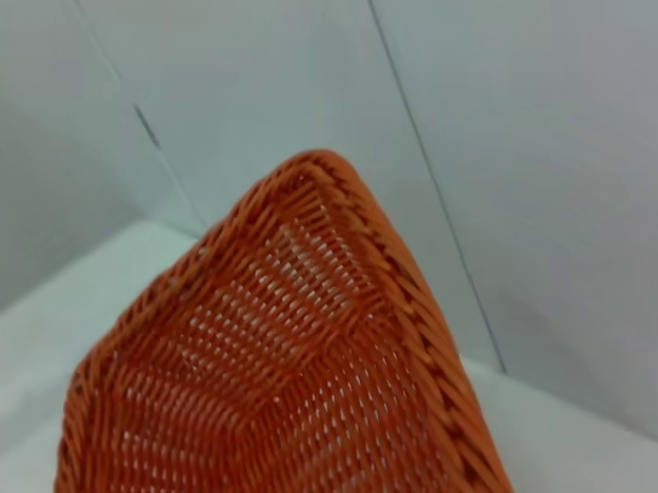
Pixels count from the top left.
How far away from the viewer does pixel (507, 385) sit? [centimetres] Its depth is about 49.5 cm.
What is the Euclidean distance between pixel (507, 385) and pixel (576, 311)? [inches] Just about 4.3 in.
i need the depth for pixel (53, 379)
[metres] Around 0.711 m.
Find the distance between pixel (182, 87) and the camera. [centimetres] Estimated at 60.7 cm.
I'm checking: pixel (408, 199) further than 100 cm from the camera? no
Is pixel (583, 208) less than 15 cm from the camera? no
